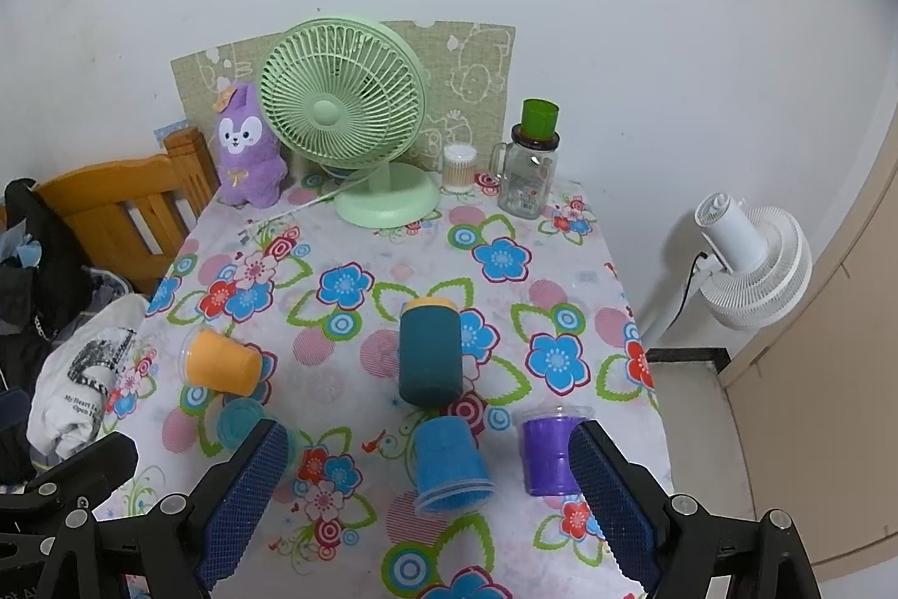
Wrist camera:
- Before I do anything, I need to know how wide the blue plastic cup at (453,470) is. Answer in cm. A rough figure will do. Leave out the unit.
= 6
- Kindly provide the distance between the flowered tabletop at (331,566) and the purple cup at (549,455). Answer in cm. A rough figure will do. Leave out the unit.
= 23
